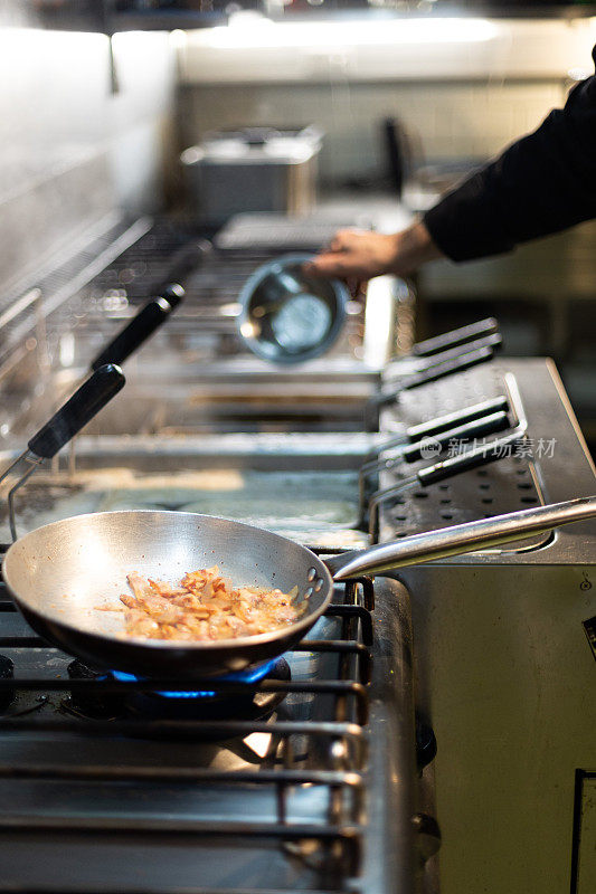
the metal bowl_width (metres):
0.15
measured depth of the metal bowl (metres):
2.07
